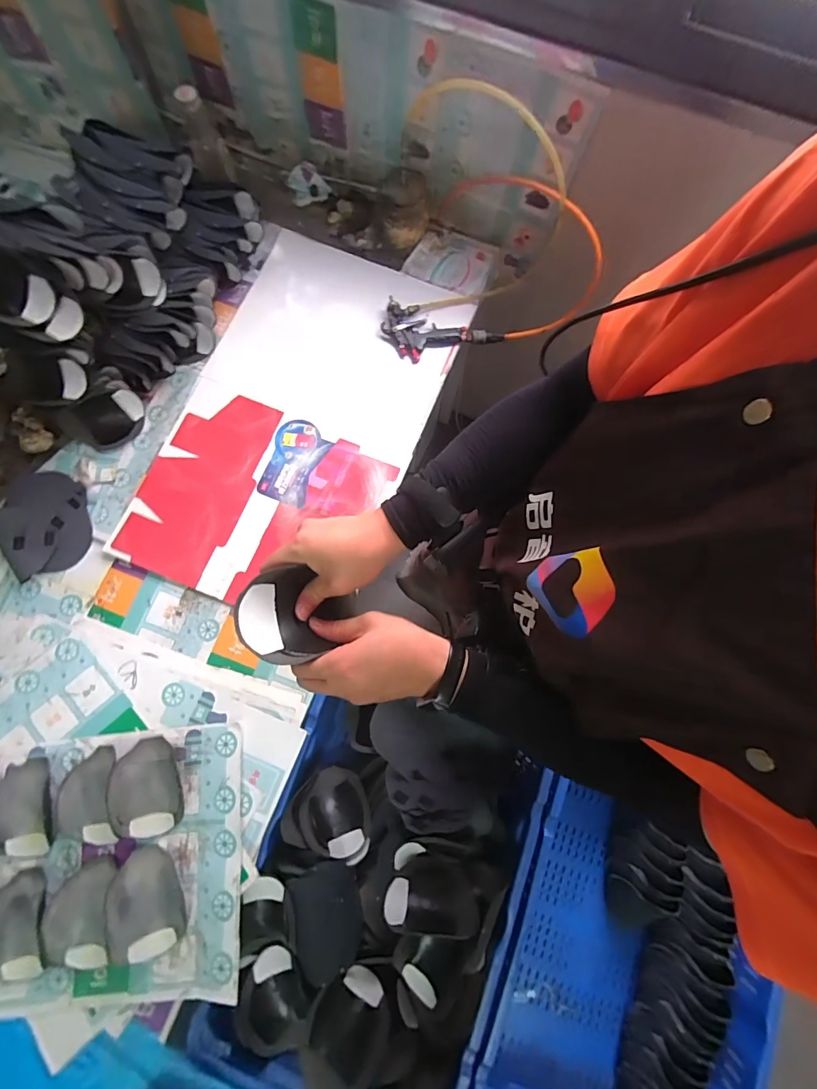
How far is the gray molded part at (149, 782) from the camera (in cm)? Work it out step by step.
Edges: (146, 738), (146, 839)
Physical size ≈ 16.6 cm
Size in pixels = 839 − 738 = 101 px
Focal length ≈ 430 px
Distance = focal length × physical size ÷ size in pixels = 430 × 16.6 ÷ 101 = 70.7 cm
